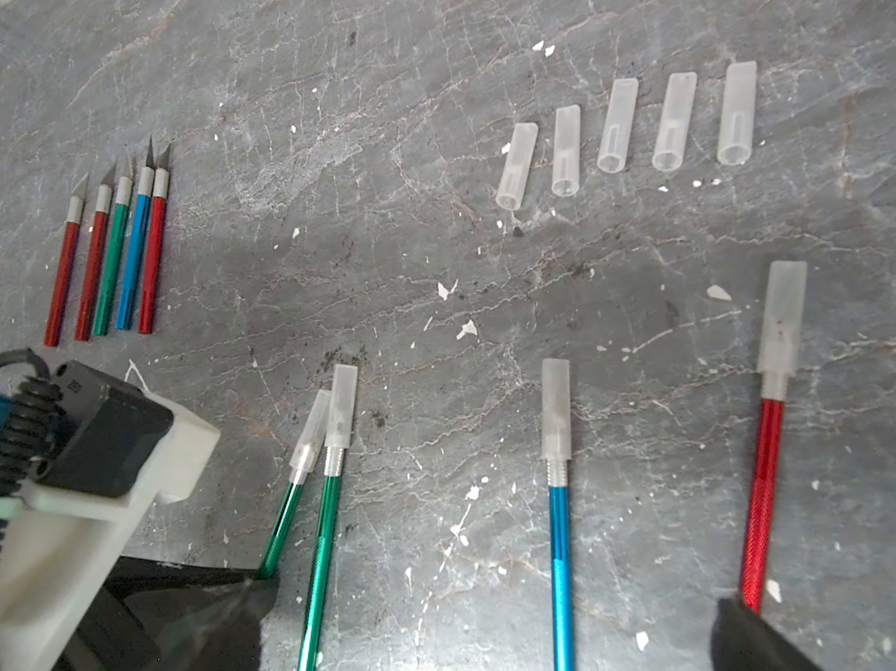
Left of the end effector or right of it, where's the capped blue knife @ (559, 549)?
right
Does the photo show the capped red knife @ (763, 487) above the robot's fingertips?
yes
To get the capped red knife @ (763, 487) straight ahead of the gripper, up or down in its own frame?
down
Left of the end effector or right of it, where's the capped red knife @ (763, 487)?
right
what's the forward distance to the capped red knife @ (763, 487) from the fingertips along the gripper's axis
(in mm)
66 mm
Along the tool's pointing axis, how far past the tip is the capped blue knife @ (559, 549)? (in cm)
7.1 cm
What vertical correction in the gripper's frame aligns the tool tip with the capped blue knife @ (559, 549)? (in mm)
down 60 mm
